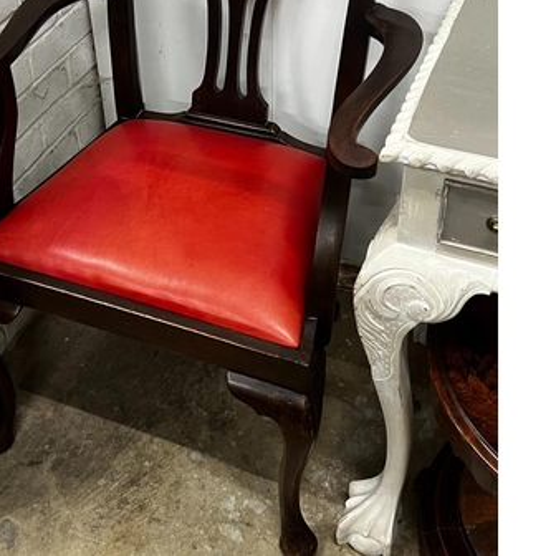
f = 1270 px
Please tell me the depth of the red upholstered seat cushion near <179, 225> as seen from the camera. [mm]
I'd estimate 1842 mm.
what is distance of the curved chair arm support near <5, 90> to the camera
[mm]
The depth is 1884 mm.
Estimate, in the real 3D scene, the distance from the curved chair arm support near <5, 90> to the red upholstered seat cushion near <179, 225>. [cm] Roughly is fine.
It's about 33 cm.
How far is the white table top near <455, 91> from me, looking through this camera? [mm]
About 1668 mm.
